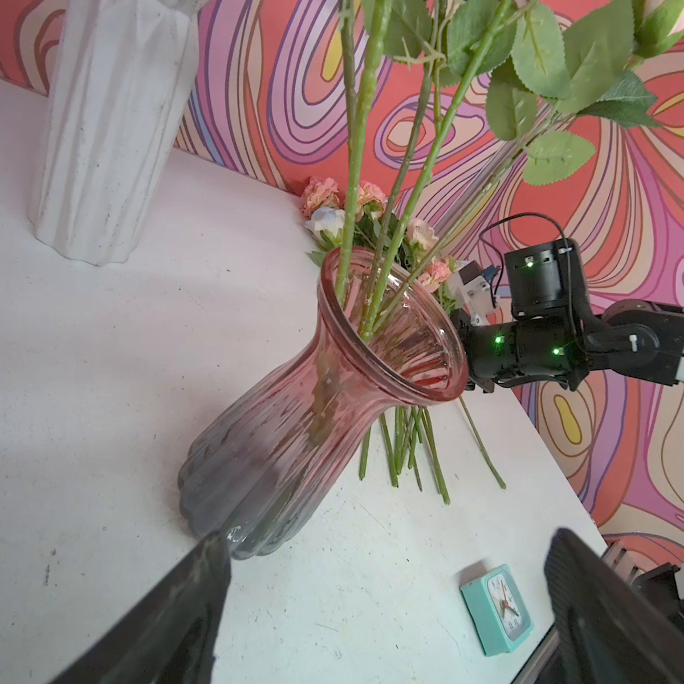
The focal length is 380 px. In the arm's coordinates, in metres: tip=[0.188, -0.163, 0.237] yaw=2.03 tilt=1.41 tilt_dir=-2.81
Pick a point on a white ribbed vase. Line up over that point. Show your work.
White ribbed vase: at (105, 118)
Going straight down, the gripper lands: below the picture
Gap right in the picture ≈ -0.183 m
Gap up in the picture ≈ 0.263 m
Picture right, in the arm's axes = (cos(yaw), sin(yaw)) = (cos(2.03), sin(2.03)) = (-0.443, 0.896)
Picture up, in the arm's axes = (-sin(yaw), cos(yaw)) = (-0.896, -0.443)
Move = gap right × picture right + gap up × picture up = -0.183 × (-0.443, 0.896) + 0.263 × (-0.896, -0.443) = (-0.155, -0.280) m
Goal = tip + move = (0.188, -0.163) + (-0.155, -0.280) = (0.033, -0.443) m
Distance to move = √((-0.155)² + (-0.280)²) = 0.320 m
Lined up before moving (within 0.02 m)? 0.320 ≥ 0.02, so no
